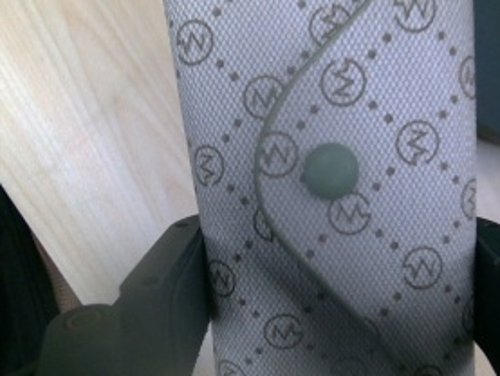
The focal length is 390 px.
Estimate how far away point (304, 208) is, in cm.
6.6
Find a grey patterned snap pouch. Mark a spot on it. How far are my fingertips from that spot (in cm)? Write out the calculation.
Where the fingertips would meet: pixel (328, 239), depth ≈ 11.2 cm
Grey patterned snap pouch: pixel (327, 85), depth ≈ 6.1 cm
Forward = object depth − fingertip depth = 6.1 − 11.2 = -5.1 cm
Right of the fingertips ≈ -0.4 cm
Down from the fingertips ≈ -2.7 cm
Total distance = √(forward² + right² + down²) = √((-5.1)² + (-0.4)² + (-2.7)²) = 5.8 cm
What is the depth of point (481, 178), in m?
0.172
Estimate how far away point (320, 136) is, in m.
0.063
